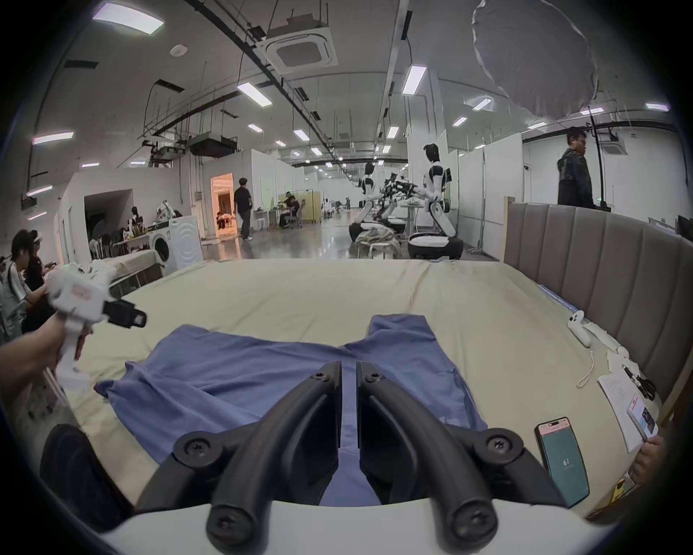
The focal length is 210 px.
Operator: How much farther from the camera is the spot at (262, 141) than the spot at (478, 209)?
Robot: 4.18m.
Operator: In the actual world, the spot at (205, 328) is how far from the spot at (262, 141)?
Robot: 9.46m.
Operator: What is the depth separation between the spot at (235, 246) and the spot at (308, 151), the farther of the two?
Robot: 2.82m.
